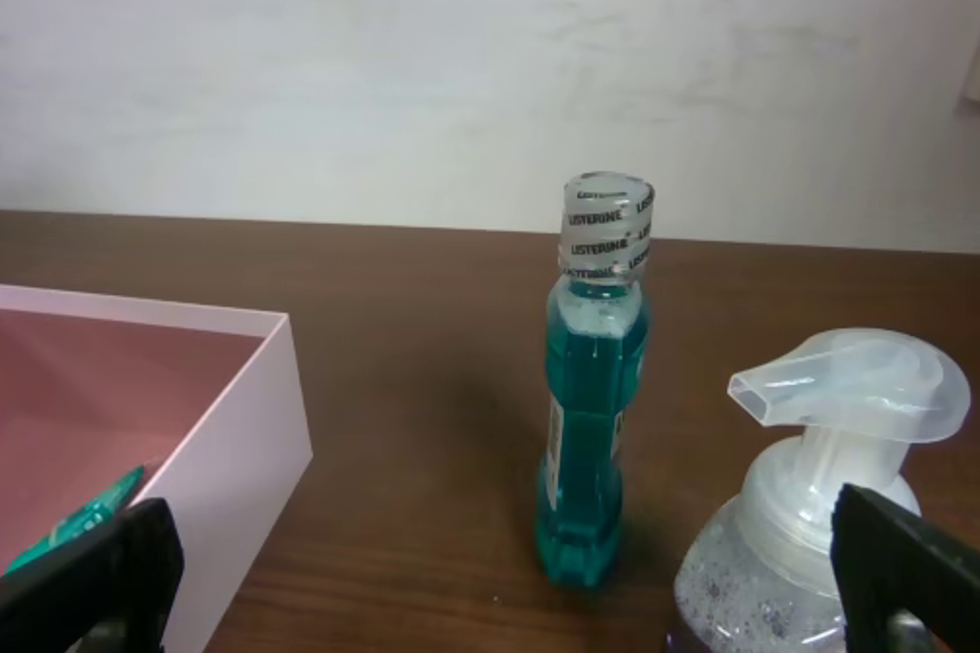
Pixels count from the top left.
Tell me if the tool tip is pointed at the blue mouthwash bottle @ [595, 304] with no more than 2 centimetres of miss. no
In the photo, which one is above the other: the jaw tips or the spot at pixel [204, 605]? the jaw tips
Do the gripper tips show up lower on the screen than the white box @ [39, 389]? yes
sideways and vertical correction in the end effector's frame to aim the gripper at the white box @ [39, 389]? left by 25.5 centimetres and down by 12.4 centimetres
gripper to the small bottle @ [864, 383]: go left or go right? right
